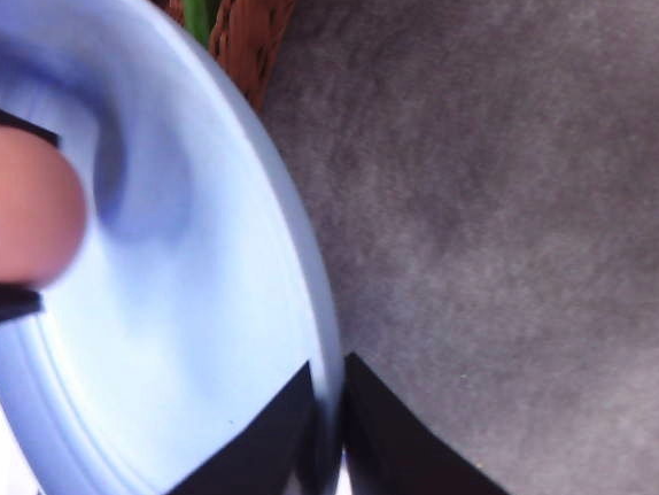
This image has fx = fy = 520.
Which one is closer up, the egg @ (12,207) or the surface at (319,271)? The surface at (319,271).
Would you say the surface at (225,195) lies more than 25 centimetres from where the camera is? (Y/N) N.
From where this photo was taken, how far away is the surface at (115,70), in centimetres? Roughly 15.1 centimetres.
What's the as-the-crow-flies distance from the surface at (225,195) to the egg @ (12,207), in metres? Roughly 0.063 metres.
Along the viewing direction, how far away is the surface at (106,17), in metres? Roughly 0.134 metres.
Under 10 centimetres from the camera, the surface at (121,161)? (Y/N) N.
